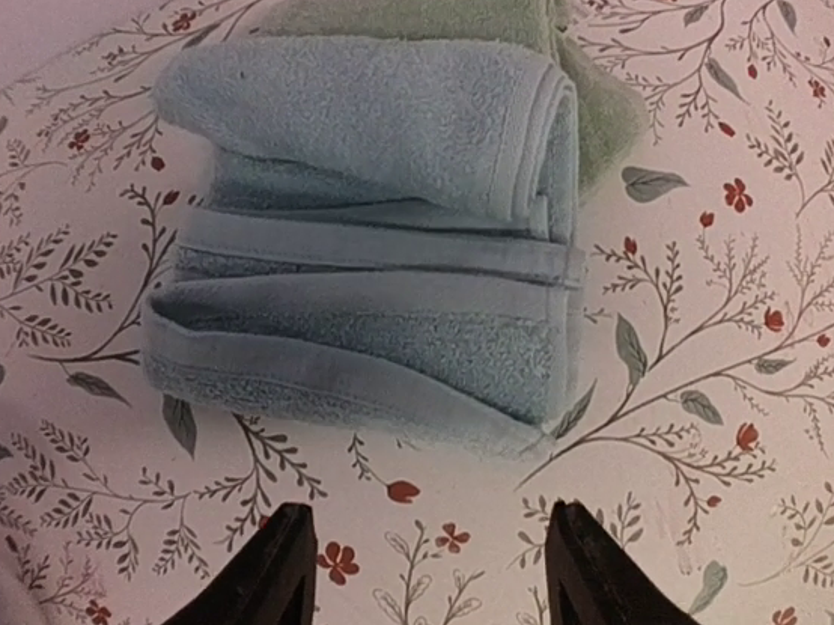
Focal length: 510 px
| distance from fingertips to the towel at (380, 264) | 10 cm |
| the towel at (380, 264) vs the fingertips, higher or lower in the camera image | higher |
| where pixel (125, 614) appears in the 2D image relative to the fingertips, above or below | below |
